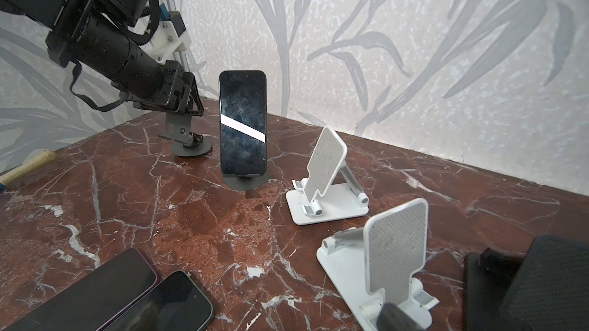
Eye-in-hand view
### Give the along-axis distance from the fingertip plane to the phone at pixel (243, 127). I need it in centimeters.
Roughly 27.5 centimeters ahead of the tips.

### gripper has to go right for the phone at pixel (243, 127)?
no

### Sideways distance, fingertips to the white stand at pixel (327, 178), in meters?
That's 0.072 meters right.

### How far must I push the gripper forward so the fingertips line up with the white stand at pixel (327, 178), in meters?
Roughly 0.184 meters ahead of the tips.

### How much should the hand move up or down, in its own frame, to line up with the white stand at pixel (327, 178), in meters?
You'd move 0.026 meters down.

